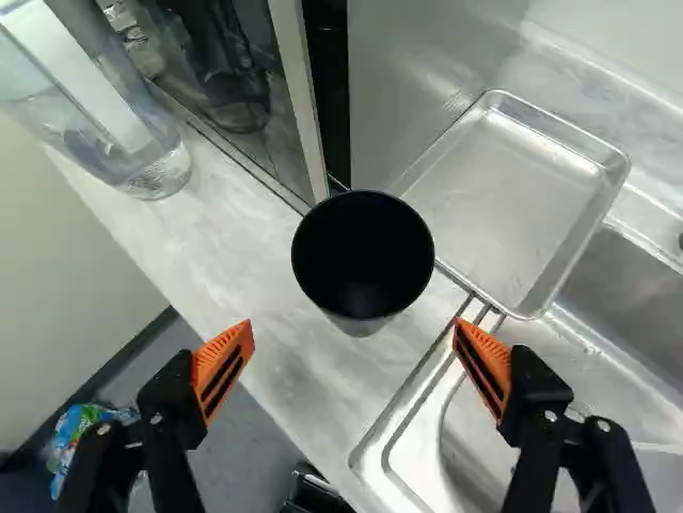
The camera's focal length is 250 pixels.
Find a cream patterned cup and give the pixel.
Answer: I can't see the cream patterned cup here.
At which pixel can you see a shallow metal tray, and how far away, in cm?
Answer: (512, 199), 35 cm
